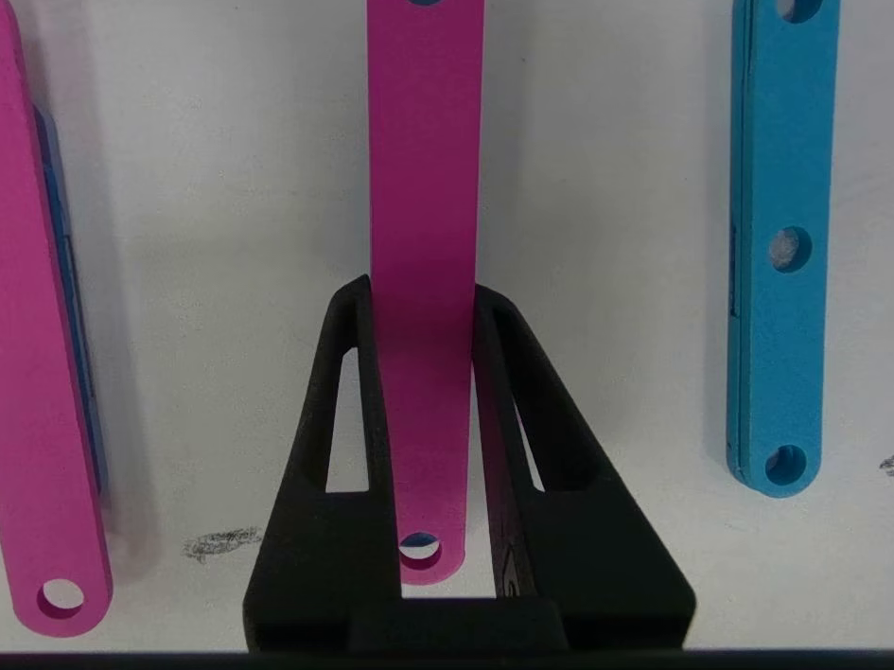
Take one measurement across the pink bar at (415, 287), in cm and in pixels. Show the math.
Real span ≈ 1.8 cm
Endpoints: (372, 287), (474, 287)
Apparent span = 474 - 372 = 102 px
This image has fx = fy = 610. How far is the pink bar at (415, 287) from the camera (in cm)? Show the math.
Distance from the camera = focal length × real span / apparent span = 610 × 1.8 / 102 = 10.8 cm
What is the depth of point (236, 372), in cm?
13.5
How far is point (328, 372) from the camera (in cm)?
10.2
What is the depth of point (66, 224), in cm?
12.5
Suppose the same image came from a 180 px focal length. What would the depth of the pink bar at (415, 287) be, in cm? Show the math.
Distance from the camera = focal length × real span / apparent span = 180 × 1.8 / 102 = 3.2 cm
